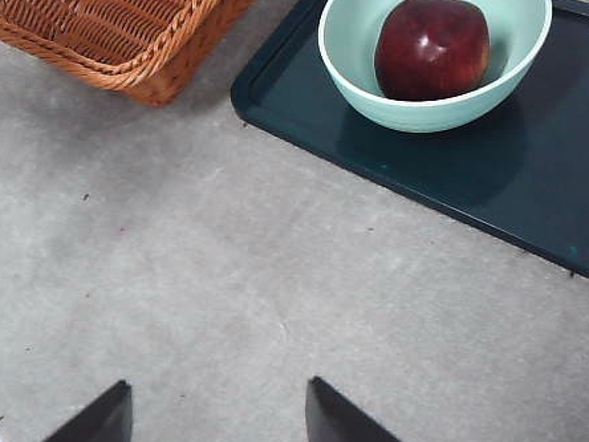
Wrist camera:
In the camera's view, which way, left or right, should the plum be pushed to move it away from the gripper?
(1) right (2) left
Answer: 1
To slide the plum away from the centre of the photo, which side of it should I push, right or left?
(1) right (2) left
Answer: 2
